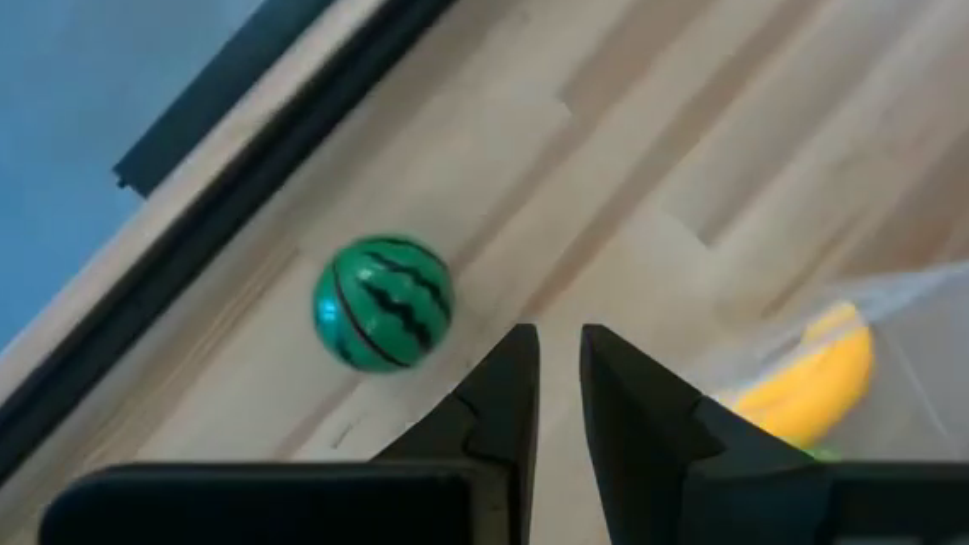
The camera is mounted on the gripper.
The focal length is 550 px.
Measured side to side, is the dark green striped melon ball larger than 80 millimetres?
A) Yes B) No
B) No
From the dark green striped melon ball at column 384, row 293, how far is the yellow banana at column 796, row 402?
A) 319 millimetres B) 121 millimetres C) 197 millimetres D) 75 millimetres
C) 197 millimetres
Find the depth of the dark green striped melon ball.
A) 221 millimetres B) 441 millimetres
A) 221 millimetres
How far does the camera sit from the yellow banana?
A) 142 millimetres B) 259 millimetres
B) 259 millimetres
